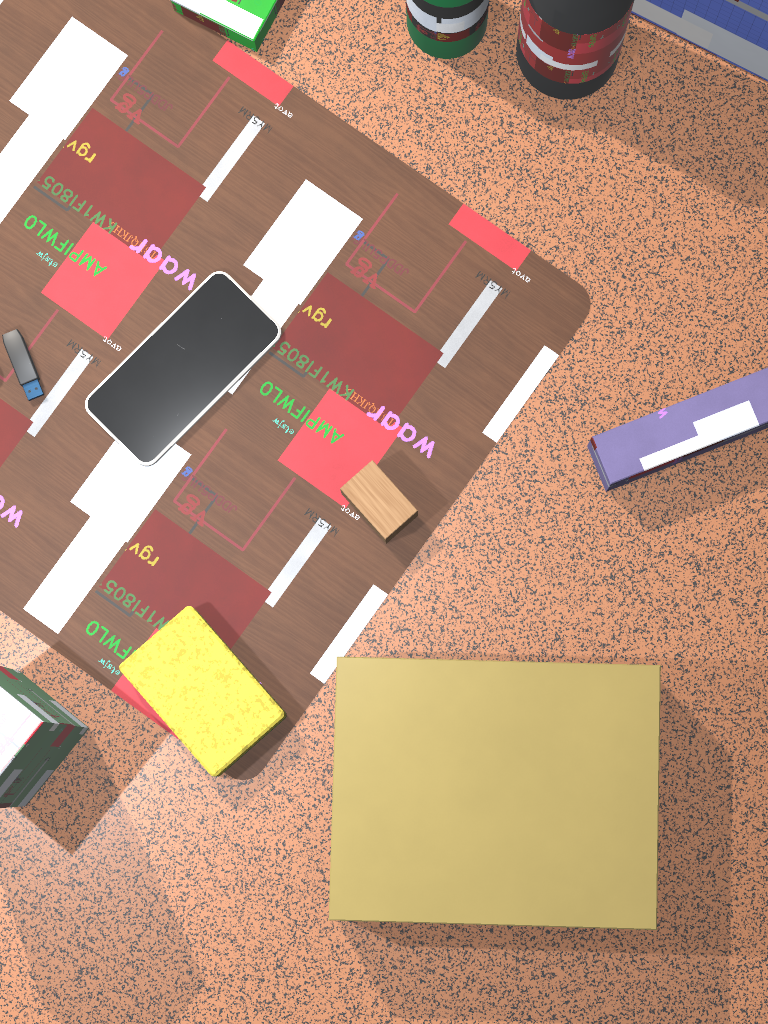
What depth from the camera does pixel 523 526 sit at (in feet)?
5.455

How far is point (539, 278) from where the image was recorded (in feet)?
5.518

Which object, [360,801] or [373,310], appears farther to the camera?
[373,310]

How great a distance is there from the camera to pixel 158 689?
162.1 cm

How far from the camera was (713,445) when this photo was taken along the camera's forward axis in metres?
1.634

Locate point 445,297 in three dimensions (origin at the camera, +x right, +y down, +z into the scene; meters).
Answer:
(0.045, -0.156, 1.682)

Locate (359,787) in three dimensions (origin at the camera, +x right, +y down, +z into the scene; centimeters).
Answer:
(-1.7, 18.7, 156.4)

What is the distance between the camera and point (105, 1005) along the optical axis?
1.630 metres

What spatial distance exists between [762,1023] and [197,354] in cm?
62.2

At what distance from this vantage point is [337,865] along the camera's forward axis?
155.9 cm

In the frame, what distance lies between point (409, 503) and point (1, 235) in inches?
14.29

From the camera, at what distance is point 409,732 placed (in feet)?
5.144

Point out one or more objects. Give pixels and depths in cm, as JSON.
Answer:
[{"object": "phone", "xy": [183, 368], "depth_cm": 167.1}, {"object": "sponge", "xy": [202, 691], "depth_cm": 162.0}]

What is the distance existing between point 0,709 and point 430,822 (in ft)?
1.002

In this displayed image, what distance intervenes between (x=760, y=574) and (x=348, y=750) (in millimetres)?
329

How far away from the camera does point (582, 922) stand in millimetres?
1551

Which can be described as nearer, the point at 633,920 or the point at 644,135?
the point at 633,920
